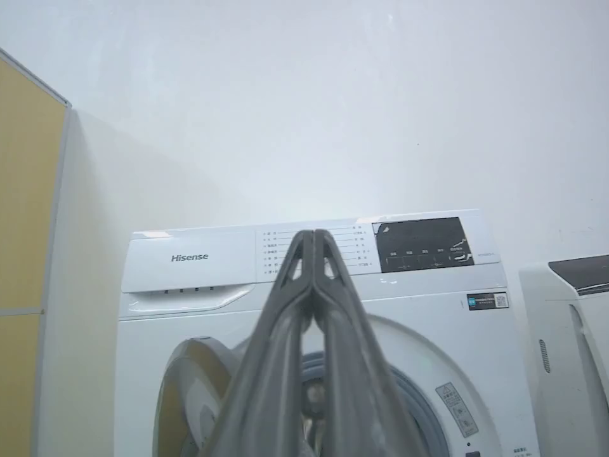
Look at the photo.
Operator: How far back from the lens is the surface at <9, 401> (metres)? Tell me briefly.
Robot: Its depth is about 0.827 meters.
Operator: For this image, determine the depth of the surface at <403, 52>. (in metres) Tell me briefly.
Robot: Maybe 0.976 meters.
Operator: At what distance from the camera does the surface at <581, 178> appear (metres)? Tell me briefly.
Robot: The depth is 0.875 meters.
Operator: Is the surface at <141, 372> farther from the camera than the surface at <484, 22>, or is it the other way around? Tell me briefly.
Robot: It would be the surface at <484, 22>.
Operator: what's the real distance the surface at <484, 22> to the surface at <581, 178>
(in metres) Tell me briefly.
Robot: Roughly 0.605 meters in a straight line.
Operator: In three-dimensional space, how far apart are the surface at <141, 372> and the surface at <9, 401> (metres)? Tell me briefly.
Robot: Just about 0.740 meters.
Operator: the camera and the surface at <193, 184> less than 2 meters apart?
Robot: Yes
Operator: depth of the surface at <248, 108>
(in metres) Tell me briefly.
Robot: The surface at <248, 108> sits about 0.973 meters away.
